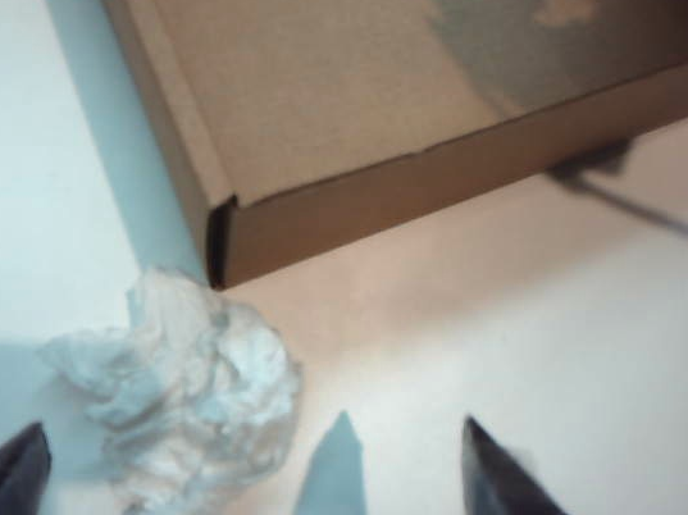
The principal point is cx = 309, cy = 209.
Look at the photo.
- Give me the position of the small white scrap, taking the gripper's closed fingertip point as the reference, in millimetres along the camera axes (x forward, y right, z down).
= (28, -14, -1)
